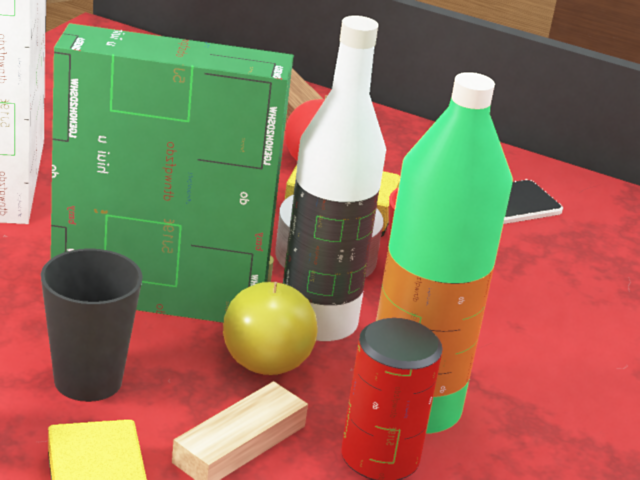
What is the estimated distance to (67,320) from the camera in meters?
1.091

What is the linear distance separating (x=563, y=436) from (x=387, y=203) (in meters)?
0.344

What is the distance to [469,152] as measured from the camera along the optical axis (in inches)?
40.83

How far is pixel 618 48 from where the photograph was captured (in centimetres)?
331.2

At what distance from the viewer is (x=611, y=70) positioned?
5.225 feet

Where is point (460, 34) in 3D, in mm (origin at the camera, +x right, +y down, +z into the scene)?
(172, -251, 1658)

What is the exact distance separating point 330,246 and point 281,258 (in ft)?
0.532

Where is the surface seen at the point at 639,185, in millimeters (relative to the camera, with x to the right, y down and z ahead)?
(386, -66, 1640)

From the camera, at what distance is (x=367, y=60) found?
114.1 centimetres

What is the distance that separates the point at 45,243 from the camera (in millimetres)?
1345

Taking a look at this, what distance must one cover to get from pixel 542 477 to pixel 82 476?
38.0 cm

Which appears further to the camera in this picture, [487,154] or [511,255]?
[511,255]

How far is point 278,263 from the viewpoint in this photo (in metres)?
1.364

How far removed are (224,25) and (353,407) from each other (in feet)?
2.780

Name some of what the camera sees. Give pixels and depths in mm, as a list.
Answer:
- block [239, 433]: 1095 mm
- bottle [449, 237]: 1057 mm

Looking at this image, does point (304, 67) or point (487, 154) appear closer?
point (487, 154)

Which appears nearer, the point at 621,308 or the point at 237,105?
the point at 237,105

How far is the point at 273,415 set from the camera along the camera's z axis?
1.119 meters
